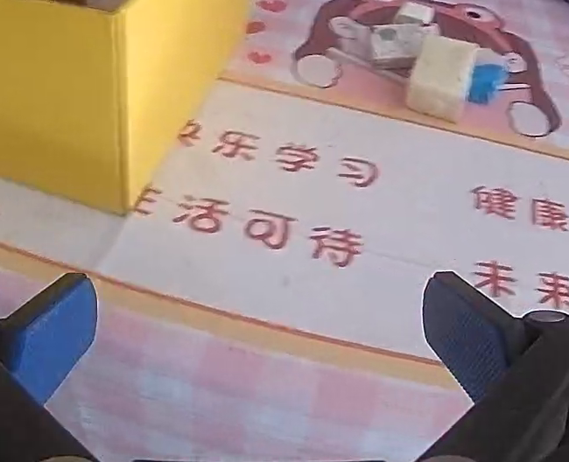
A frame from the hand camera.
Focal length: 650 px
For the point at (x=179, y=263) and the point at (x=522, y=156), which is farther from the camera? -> point at (x=522, y=156)
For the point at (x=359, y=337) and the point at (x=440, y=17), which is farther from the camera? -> point at (x=440, y=17)
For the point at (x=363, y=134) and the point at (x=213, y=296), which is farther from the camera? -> point at (x=363, y=134)
